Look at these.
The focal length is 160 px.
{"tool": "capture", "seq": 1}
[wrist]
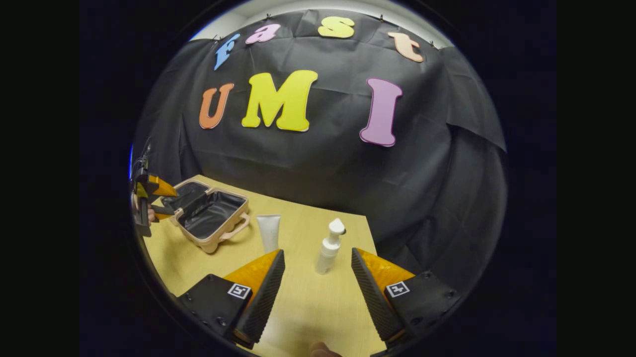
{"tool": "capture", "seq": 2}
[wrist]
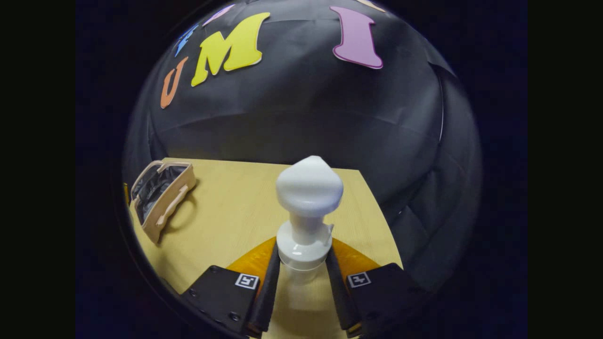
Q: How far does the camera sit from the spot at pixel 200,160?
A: 21.9 inches.
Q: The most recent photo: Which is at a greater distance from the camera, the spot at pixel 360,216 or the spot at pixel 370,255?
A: The spot at pixel 360,216.
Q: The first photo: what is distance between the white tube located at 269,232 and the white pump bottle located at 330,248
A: 6.2 inches.
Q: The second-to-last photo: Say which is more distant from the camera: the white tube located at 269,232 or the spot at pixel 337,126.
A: The spot at pixel 337,126.
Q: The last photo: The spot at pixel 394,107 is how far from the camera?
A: 16.8 inches.
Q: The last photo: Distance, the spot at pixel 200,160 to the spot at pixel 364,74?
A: 28.9 inches.
